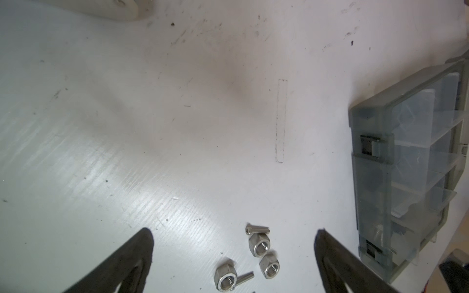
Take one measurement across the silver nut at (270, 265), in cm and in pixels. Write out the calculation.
Real size ~ 2.4 cm
Opposite edges: (261, 270), (278, 261)
Size in pixels = sqrt((278 - 261)**2 + (270 - 261)**2) = 19 px
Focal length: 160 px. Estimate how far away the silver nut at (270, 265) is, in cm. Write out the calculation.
Distance from the camera = focal length * real size / size in pixels = 160 * 2.4 / 19 = 20.2 cm
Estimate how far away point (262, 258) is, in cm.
21.8
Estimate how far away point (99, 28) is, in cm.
11.4
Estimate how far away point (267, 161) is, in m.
0.191
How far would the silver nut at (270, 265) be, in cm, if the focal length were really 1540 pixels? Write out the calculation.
Distance from the camera = focal length * real size / size in pixels = 1540 * 2.4 / 19 = 194.5 cm
